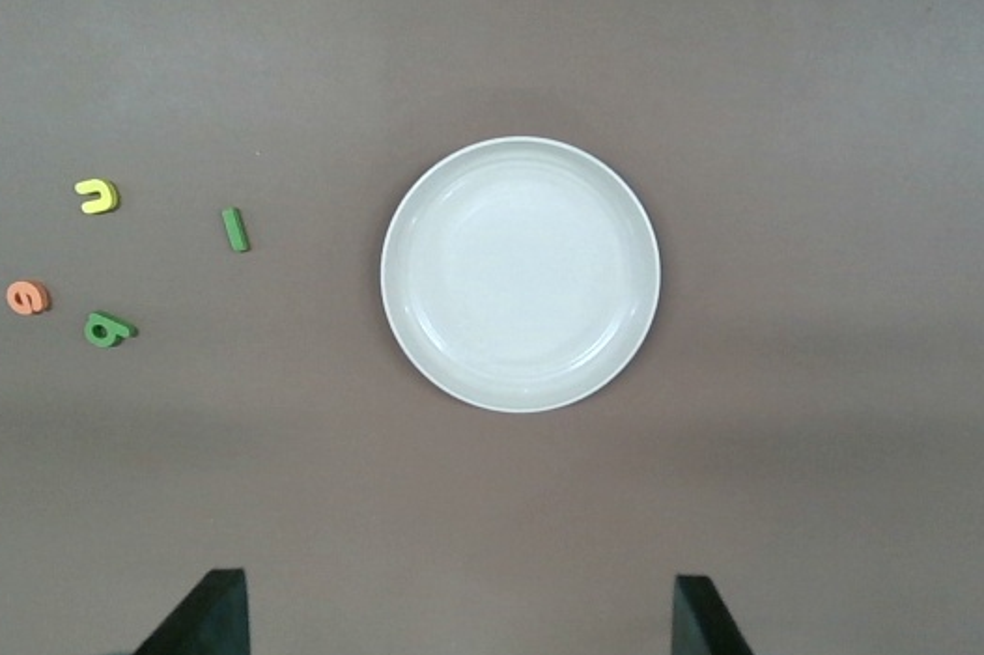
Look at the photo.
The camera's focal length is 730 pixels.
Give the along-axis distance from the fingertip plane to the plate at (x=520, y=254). It's 378 millimeters.
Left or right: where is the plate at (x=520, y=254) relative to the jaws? The plate at (x=520, y=254)? right.
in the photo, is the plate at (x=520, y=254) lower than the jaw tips No.
